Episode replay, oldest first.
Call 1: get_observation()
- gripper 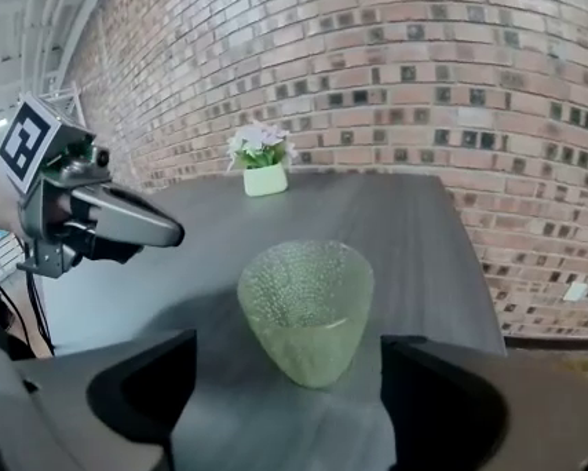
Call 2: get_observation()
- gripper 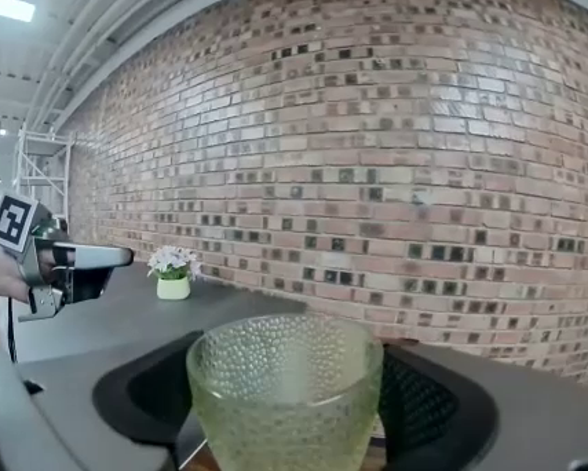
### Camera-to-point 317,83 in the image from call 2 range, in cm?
69 cm

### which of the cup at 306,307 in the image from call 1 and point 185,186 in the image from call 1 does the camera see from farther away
Point 185,186 in the image from call 1

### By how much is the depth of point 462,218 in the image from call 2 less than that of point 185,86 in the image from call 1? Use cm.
20 cm

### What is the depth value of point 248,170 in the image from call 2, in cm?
82 cm

